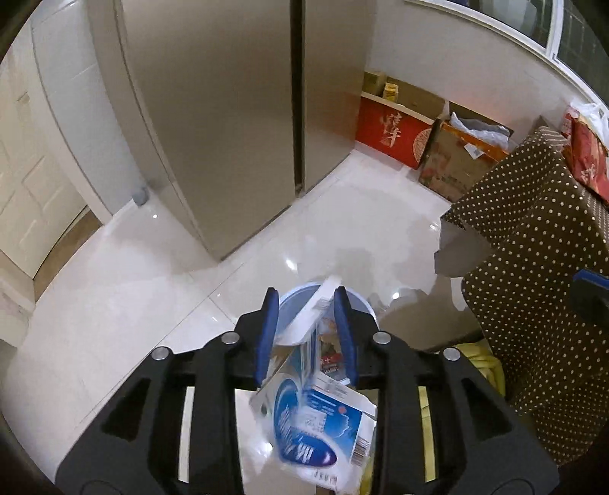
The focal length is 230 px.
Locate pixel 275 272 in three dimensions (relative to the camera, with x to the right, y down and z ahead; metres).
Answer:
(-0.111, 0.131, 0.834)

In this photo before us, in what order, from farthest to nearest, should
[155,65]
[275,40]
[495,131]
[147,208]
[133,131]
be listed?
[147,208]
[495,131]
[133,131]
[275,40]
[155,65]

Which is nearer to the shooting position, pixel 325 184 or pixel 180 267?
pixel 180 267

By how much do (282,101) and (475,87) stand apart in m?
1.02

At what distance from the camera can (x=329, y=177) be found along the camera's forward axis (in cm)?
111.8

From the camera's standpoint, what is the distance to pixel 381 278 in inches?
32.16

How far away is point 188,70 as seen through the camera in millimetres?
346

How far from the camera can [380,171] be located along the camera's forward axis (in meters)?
1.16

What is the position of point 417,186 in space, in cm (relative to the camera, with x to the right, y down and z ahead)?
(57.7, -25.5, 110.5)

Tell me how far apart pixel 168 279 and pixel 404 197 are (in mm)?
1105

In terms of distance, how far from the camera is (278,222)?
3.151ft

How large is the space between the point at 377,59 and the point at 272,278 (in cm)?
131.8

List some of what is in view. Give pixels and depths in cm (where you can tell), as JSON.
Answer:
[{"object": "blue-and-white carton", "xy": [316, 419]}, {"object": "steel refrigerator", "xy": [228, 126], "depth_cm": 52.7}]

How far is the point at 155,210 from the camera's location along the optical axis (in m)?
1.01

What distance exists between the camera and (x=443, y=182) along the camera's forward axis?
1012 mm

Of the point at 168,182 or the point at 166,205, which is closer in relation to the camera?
the point at 168,182

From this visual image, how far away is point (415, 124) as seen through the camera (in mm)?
990

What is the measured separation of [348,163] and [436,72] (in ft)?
2.44
